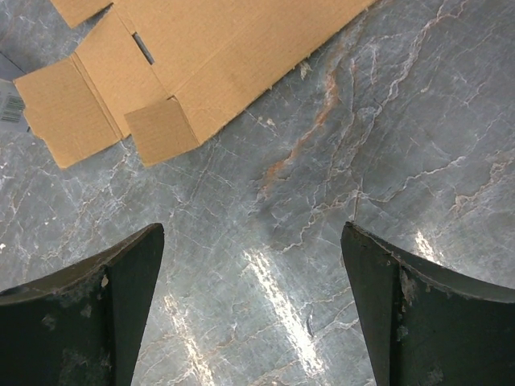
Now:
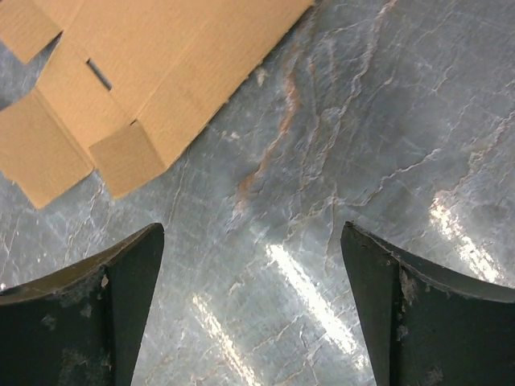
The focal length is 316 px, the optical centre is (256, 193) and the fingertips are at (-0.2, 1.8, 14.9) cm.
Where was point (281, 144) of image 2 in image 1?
[314, 135]
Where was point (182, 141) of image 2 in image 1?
[219, 120]
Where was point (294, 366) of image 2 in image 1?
[296, 352]
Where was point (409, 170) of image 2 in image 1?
[433, 173]
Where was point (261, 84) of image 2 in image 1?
[304, 77]
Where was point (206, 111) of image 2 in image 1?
[249, 94]
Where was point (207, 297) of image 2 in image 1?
[217, 276]
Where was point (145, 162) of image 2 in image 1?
[179, 135]
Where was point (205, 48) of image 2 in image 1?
[254, 36]
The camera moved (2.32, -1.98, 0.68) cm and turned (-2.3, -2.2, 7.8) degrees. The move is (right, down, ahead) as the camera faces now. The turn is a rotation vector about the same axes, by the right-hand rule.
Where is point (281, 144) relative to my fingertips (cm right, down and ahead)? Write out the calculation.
Same point in image 1: (314, 135)
Lens distortion: small
Without the rotation = (314, 135) rotated by (2.3, 2.2, -7.8) degrees = (318, 113)
Parallax in x = 318 − 281 = 37 px
Pixels from centre = 318 − 256 = 62 px
Depth = (focal length × move right − pixels from centre × move ahead) ÷ parallax = (316 × 2.32 − 62 × 0.68) ÷ 37 = (733.12 − 42.16) ÷ 37 = 690.96 ÷ 37 = 18.7 cm
Right of the camera = (x − centre x) × depth ÷ focal length = (281 − 256) × 18.7 ÷ 316 = 1.5 cm
Down from the camera = (y − centre y) × depth ÷ focal length = (144 − 193) × 18.7 ÷ 316 = -2.9 cm
Offset = (right, down, depth) − fingertips = (1.5, -2.9, 18.7) − (-0.2, 1.8, 14.9) = (1.7, -4.7, 3.8) cm
Is that point where the fingertips would close? no
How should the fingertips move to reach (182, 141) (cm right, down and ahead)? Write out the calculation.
Same point in image 1: (219, 120)
Lens distortion: small
Without the rotation = (219, 120) rotated by (2.3, 2.2, -7.8) degrees = (220, 112)
Parallax in x = 220 − 182 = 38 px
Pixels from centre = 220 − 256 = -36 px
Depth = (focal length × move right − pixels from centre × move ahead) ÷ parallax = (316 × 2.32 − (-36) × 0.68) ÷ 38 = (733.12 − (-24.48)) ÷ 38 = 757.6 ÷ 38 = 19.9 cm
Right of the camera = (x − centre x) × depth ÷ focal length = (182 − 256) × 19.9 ÷ 316 = -4.7 cm
Down from the camera = (y − centre y) × depth ÷ focal length = (141 − 193) × 19.9 ÷ 316 = -3.3 cm
Offset = (right, down, depth) − fingertips = (-4.7, -3.3, 19.9) − (-0.2, 1.8, 14.9) = (-4.5, -5.1, 5.0) cm
Is that point where the fingertips would close? no
